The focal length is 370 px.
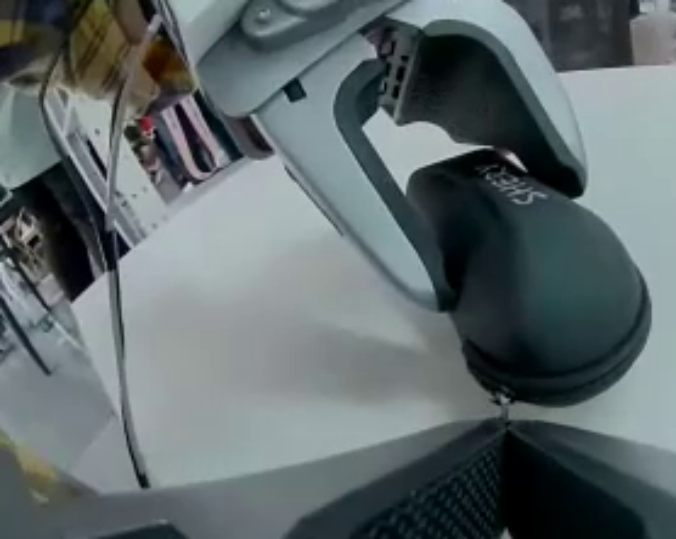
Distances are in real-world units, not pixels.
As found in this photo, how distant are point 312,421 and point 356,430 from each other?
0.03 metres

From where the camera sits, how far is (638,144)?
214mm

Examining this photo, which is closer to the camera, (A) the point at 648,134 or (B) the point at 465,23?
(B) the point at 465,23

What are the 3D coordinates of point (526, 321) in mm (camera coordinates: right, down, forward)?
(58, 18, 105)

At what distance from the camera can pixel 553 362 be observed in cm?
10.1

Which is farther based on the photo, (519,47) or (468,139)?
(468,139)

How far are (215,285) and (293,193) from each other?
152 mm

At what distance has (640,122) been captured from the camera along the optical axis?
236 mm

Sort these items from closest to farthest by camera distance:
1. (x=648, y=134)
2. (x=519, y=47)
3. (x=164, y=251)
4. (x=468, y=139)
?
(x=519, y=47), (x=468, y=139), (x=648, y=134), (x=164, y=251)

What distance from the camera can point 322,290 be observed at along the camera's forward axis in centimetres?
27.0

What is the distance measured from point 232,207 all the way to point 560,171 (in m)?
0.46

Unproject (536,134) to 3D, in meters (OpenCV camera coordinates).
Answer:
(0.077, -0.057, 0.128)

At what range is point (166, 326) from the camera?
35.2 centimetres

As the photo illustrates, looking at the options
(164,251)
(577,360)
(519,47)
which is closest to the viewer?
(577,360)

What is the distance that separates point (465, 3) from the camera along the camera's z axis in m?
0.12

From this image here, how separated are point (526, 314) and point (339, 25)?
4.75 inches

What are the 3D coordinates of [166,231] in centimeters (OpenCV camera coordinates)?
(-26.6, -5.4, 59.8)

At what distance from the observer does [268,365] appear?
0.786 feet

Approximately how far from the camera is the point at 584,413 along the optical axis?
113 millimetres

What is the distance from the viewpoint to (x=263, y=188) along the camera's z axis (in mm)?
527

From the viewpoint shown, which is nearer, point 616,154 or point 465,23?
point 465,23

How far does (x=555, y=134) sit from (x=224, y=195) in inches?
21.28

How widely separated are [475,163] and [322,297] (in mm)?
149
